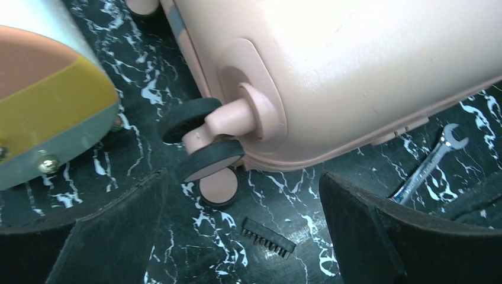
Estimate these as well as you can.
How long is the wheel seen at (185, 116) (centimetres)? Answer in JSON.
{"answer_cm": 4.5}

Can the hand, opened 4 cm, get around the wheel seen at (185, 116)? Answer in JSON.
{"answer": true}

Can you tell how far the wrench is from the camera (centimetres)? Answer in JSON.
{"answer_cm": 40.6}

